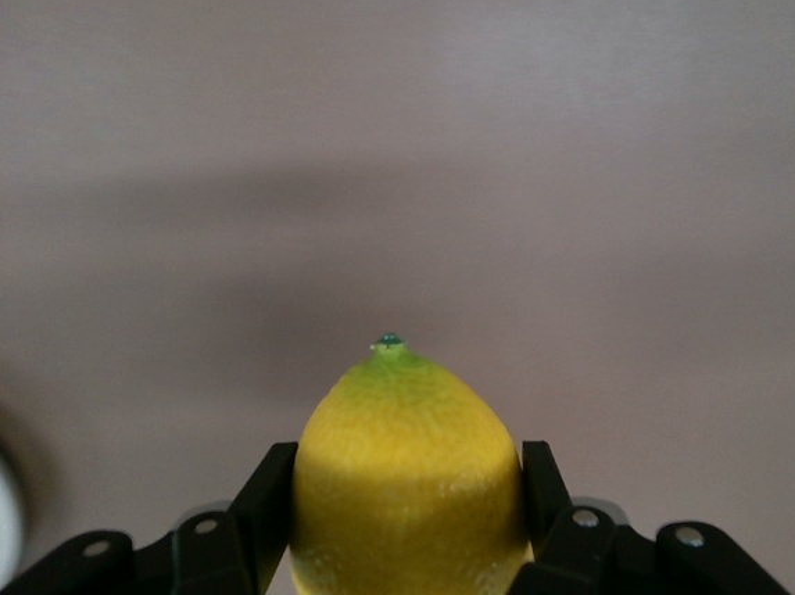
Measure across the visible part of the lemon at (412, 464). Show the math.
True size ≈ 5.6 cm
Edges: (294, 464), (519, 464)
Size in pixels = 519 - 294 = 225 px
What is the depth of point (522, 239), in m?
0.350
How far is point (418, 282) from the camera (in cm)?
35.5
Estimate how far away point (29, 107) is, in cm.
32.0
